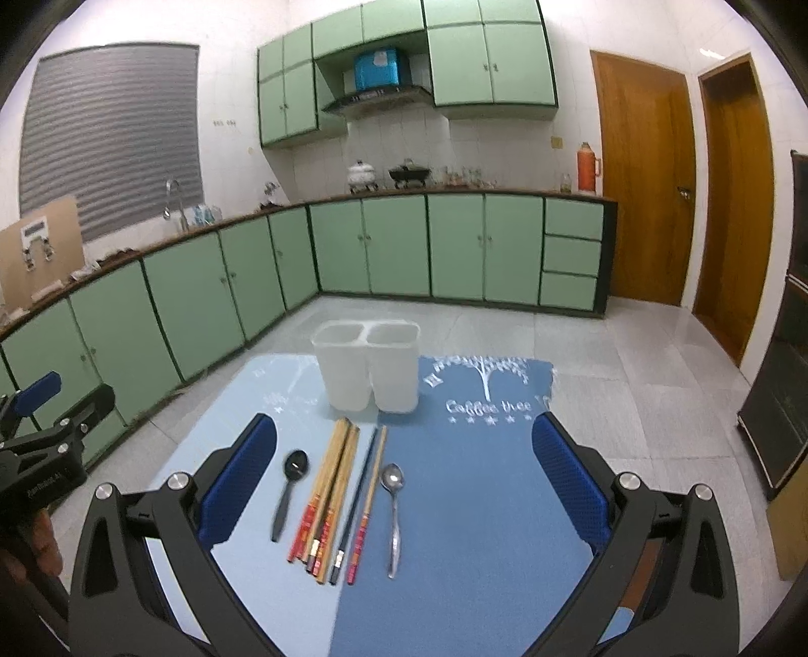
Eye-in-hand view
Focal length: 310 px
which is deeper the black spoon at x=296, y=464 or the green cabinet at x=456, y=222 The green cabinet is deeper.
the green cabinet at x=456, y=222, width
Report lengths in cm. 34.3 centimetres wide.
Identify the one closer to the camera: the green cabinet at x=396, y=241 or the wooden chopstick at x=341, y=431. The wooden chopstick sits closer.
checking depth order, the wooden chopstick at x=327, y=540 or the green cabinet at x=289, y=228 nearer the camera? The wooden chopstick, it seems.
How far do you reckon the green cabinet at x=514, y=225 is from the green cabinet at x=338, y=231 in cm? Around 122.9 centimetres, point to point.
